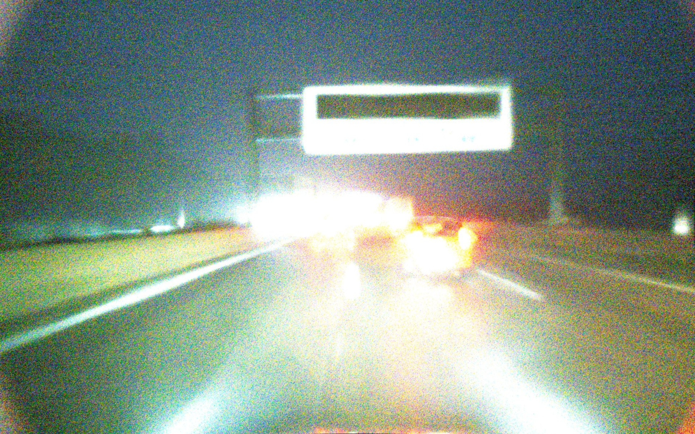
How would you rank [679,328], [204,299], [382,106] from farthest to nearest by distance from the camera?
[382,106], [204,299], [679,328]

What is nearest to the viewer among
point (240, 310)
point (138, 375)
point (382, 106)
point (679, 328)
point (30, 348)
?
point (138, 375)

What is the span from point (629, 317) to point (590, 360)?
319 cm

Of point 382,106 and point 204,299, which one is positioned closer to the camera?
point 204,299

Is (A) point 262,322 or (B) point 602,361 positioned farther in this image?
(A) point 262,322

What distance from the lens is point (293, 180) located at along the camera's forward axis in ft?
120

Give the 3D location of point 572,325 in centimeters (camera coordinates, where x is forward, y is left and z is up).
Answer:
(819, -307, -150)

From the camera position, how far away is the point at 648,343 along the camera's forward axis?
7.18m

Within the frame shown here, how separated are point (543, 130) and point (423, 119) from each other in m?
7.70

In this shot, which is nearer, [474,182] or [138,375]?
[138,375]

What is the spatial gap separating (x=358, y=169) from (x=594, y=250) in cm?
1525

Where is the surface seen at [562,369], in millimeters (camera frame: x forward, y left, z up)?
(5965, -2137, -1520)

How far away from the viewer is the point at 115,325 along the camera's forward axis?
26.0ft

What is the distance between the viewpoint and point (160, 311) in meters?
9.01

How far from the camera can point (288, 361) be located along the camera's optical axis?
6118 millimetres

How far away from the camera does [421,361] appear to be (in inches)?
243

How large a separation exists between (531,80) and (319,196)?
14.7 m

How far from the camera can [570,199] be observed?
3482 cm

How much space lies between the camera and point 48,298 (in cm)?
952

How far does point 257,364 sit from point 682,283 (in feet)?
38.3

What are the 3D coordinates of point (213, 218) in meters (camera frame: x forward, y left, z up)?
(24.45, 5.83, -0.19)

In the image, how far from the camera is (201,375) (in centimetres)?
562

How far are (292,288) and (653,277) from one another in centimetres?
945
